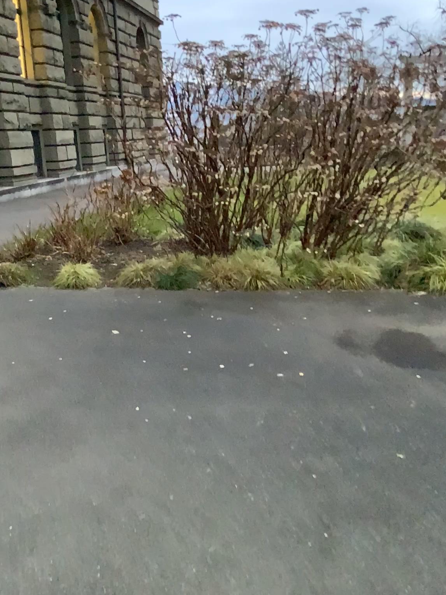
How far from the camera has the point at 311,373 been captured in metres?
4.11

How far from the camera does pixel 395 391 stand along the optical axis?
3.83 metres

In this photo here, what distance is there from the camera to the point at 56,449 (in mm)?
3133

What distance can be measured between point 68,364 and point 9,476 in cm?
139

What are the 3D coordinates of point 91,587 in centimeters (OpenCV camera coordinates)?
(-46, 102, 220)

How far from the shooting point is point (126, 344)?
15.2 ft

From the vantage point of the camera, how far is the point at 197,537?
2468 millimetres

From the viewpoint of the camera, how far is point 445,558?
2370 mm

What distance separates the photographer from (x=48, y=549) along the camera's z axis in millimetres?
2393

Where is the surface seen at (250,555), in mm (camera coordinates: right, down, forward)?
(101, 973, 2370)

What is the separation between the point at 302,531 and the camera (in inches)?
98.8

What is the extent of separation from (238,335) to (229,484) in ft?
6.83

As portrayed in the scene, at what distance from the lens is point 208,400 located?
3.72 m

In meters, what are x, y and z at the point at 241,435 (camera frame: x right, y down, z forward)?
(0.09, 0.73, 3.29)
